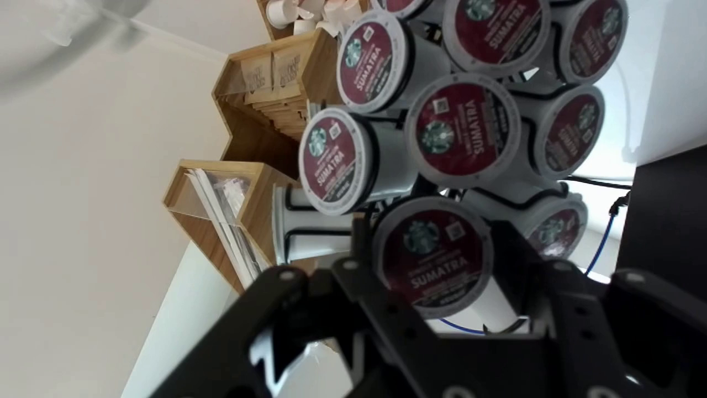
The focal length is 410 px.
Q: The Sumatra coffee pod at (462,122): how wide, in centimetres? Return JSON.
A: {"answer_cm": 4.8}
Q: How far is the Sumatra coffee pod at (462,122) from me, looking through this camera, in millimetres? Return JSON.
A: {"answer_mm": 172}
